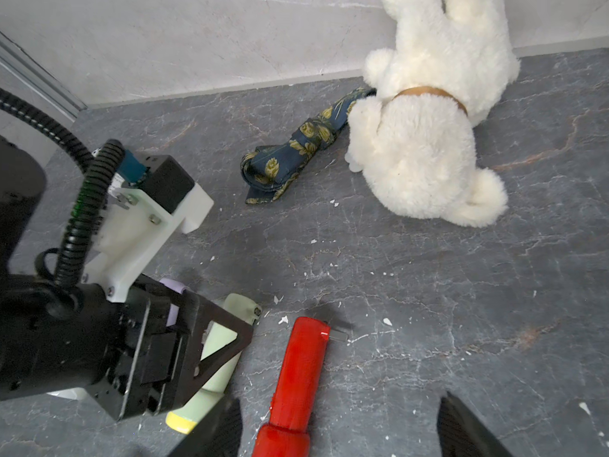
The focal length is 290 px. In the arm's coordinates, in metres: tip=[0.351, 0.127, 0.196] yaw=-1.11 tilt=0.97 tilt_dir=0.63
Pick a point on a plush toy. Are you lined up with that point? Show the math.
Plush toy: at (448, 69)
Where the gripper would land if it went straight down: (394, 408)
Offset right in the picture ~ 0.077 m
Offset up in the picture ~ 0.256 m
Picture right, in the arm's axes = (cos(yaw), sin(yaw)) = (cos(-1.11), sin(-1.11)) = (0.445, -0.896)
Picture up, in the arm's axes = (-sin(yaw), cos(yaw)) = (0.896, 0.445)
Move = offset right * picture right + offset up * picture up = 0.077 * (0.445, -0.896) + 0.256 * (0.896, 0.445) = (0.264, 0.045) m
Target = tip + move = (0.351, 0.127) + (0.264, 0.045) = (0.615, 0.172) m
Distance to move = sqrt(0.264**2 + 0.045**2) = 0.268 m
Lined up (within 0.02 m)? 0.268 >= 0.02, so no
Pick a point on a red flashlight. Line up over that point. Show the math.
Red flashlight: at (282, 440)
Where the gripper would land if it went straight down: (394, 408)
Offset right in the picture ~ -0.086 m
Offset up in the picture ~ -0.021 m
Picture right, in the arm's axes = (cos(yaw), sin(yaw)) = (cos(-1.11), sin(-1.11)) = (0.445, -0.896)
Picture up, in the arm's axes = (-sin(yaw), cos(yaw)) = (0.896, 0.445)
Move = offset right * picture right + offset up * picture up = -0.086 * (0.445, -0.896) + (-0.021) * (0.896, 0.445) = (-0.057, 0.068) m
Target = tip + move = (0.351, 0.127) + (-0.057, 0.068) = (0.294, 0.195) m
Distance to move = sqrt((-0.057)**2 + 0.068**2) = 0.089 m
Lined up already (within 0.02 m)? 0.089 >= 0.02, so no
